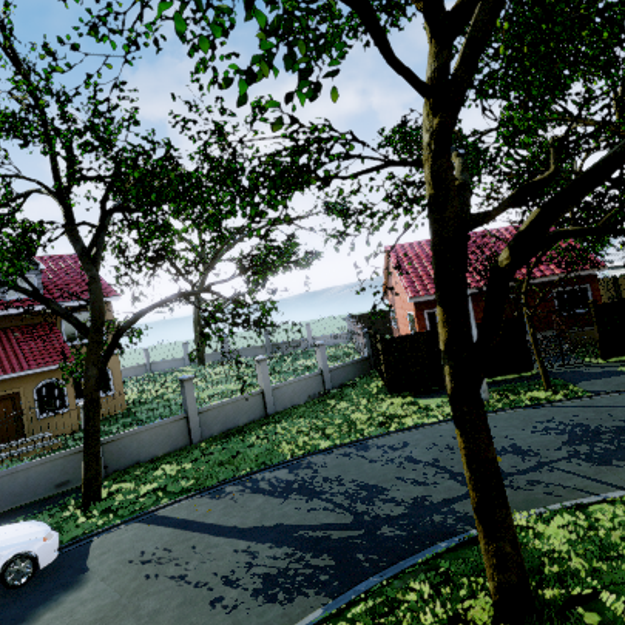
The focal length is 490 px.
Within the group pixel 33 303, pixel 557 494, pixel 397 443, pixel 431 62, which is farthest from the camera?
pixel 33 303

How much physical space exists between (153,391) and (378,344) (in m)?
17.6

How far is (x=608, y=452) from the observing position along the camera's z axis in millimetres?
12257

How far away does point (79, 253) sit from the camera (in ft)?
48.5

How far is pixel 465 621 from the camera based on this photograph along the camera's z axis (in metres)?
7.46

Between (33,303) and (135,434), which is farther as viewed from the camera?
(33,303)

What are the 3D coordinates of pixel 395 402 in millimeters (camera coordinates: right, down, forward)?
(3377, 3525, 20427)

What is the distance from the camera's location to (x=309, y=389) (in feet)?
77.7

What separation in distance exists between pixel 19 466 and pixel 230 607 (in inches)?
393

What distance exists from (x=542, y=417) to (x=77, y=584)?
518 inches

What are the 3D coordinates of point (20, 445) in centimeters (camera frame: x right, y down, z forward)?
(-1241, 553, 2164)

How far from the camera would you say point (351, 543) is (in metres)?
10.1

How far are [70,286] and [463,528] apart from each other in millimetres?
24191

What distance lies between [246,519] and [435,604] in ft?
18.0

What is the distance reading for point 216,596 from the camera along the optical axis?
29.7 feet

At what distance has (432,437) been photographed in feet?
51.1

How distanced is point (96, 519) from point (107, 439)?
419 centimetres

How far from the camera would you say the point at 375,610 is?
307 inches

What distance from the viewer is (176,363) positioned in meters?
45.8

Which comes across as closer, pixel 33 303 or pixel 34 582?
pixel 34 582

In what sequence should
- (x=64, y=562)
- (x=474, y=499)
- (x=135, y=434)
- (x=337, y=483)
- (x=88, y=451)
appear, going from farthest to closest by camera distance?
(x=135, y=434)
(x=88, y=451)
(x=337, y=483)
(x=64, y=562)
(x=474, y=499)

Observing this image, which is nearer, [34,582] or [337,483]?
[34,582]

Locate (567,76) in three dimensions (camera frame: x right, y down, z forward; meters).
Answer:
(4.54, -4.23, 8.45)
